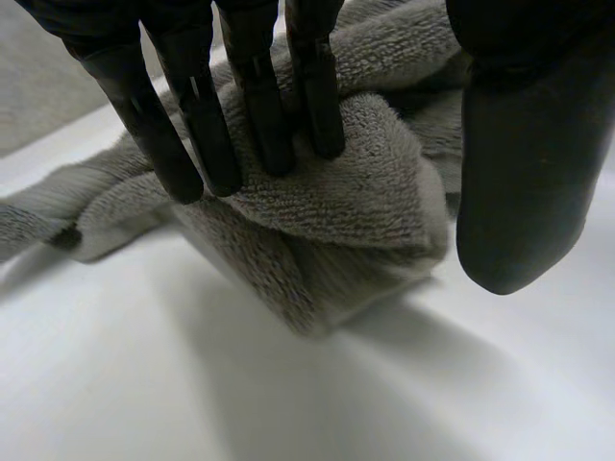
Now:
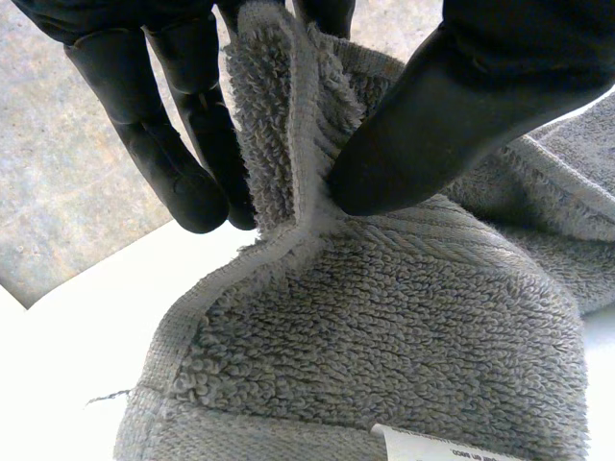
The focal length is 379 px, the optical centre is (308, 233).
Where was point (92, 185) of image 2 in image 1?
out of view
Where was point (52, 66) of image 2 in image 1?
out of view
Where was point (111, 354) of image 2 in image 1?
out of view
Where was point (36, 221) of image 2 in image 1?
out of view
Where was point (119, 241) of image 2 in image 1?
out of view
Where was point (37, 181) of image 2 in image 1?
out of view
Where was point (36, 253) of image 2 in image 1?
out of view
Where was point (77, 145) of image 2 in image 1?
out of view
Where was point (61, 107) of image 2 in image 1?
out of view
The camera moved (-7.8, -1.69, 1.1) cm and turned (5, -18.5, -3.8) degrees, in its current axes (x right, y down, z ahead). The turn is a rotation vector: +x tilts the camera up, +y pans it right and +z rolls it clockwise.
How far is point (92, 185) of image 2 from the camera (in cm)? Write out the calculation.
In image 1: out of view, so can't triangulate
Depth by eye ≈ 61.3 cm
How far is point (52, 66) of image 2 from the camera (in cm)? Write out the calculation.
In image 1: out of view, so can't triangulate
Depth by eye ≈ 54.6 cm
